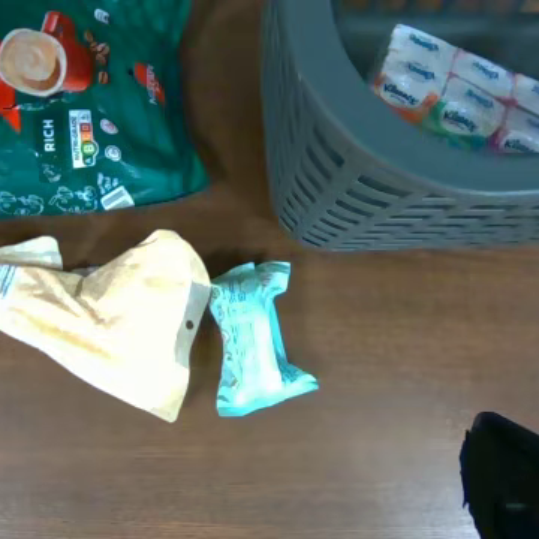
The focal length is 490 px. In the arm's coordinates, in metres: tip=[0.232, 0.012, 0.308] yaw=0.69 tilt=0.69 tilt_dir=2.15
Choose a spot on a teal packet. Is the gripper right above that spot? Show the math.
Teal packet: at (253, 337)
Where the gripper would land: (193, 397)
Error right in the picture ≈ 0.045 m
Error up in the picture ≈ 0.046 m
Picture right, in the arm's axes = (cos(yaw), sin(yaw)) = (cos(0.69), sin(0.69)) = (0.771, 0.637)
Picture up, in the arm's axes = (-sin(yaw), cos(yaw)) = (-0.637, 0.771)
Move = error right × picture right + error up × picture up = 0.045 × (0.771, 0.637) + 0.046 × (-0.637, 0.771) = (0.005, 0.064) m
Goal = tip + move = (0.232, 0.012) + (0.005, 0.064) = (0.237, 0.076) m
Distance to move = √(0.005² + 0.064²) = 0.064 m
Lined up (within 0.02 m)? 0.064 ≥ 0.02, so no
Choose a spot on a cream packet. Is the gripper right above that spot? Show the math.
Cream packet: at (96, 324)
Where the gripper would land: (193, 397)
Error right in the picture ≈ -0.078 m
Error up in the picture ≈ 0.056 m
Picture right, in the arm's axes = (cos(yaw), sin(yaw)) = (cos(0.69), sin(0.69)) = (0.771, 0.637)
Picture up, in the arm's axes = (-sin(yaw), cos(yaw)) = (-0.637, 0.771)
Move = error right × picture right + error up × picture up = -0.078 × (0.771, 0.637) + 0.056 × (-0.637, 0.771) = (-0.096, -0.007) m
Goal = tip + move = (0.232, 0.012) + (-0.096, -0.007) = (0.136, 0.005) m
Distance to move = √((-0.096)² + (-0.007)²) = 0.096 m
Lined up (within 0.02 m)? 0.096 ≥ 0.02, so no
